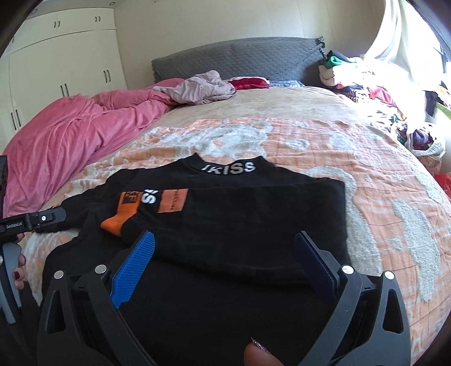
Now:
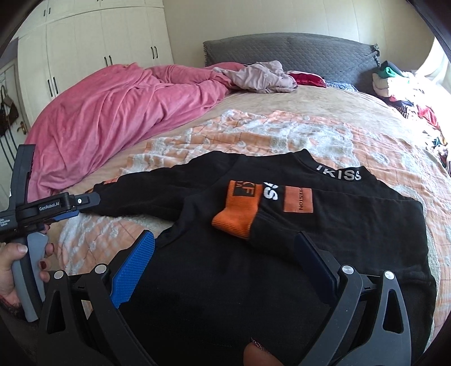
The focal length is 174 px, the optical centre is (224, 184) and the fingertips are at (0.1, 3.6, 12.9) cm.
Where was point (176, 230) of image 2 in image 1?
[79, 237]
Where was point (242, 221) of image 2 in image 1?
[118, 223]
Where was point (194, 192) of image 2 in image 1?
[99, 205]
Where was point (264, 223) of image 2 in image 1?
[133, 223]
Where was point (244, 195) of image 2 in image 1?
[129, 202]
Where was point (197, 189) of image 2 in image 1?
[102, 203]
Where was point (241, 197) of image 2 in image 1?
[126, 204]
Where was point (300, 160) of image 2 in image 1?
[188, 164]
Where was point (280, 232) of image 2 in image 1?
[140, 229]
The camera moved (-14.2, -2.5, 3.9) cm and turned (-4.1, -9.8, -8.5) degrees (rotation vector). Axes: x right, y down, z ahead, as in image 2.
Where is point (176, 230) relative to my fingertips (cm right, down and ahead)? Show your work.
Match in image 1: (79, 237)
Lens distortion: too large to triangulate
Depth by eye: about 20.1 cm
Right of the camera: about -5.9 cm
Down from the camera: about 5.6 cm
Offset = (right, down, depth) - fingertips = (-5.9, 5.6, 20.1) - (0.1, 3.6, 12.9) = (-6.0, 2.0, 7.2) cm
Between the fingers? no
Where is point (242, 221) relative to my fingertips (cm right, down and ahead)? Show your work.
Match in image 1: (118, 223)
Lens distortion: too large to triangulate
Depth by eye: about 20.3 cm
Right of the camera = (x - centre x) * depth / focal length = (242 - 224) * 20.3 / 174 = 2.1 cm
Down from the camera = (y - centre y) * depth / focal length = (221 - 184) * 20.3 / 174 = 4.3 cm
Offset = (right, down, depth) - fingertips = (2.1, 4.3, 20.3) - (0.1, 3.6, 12.9) = (2.0, 0.7, 7.4) cm
Between the fingers? no
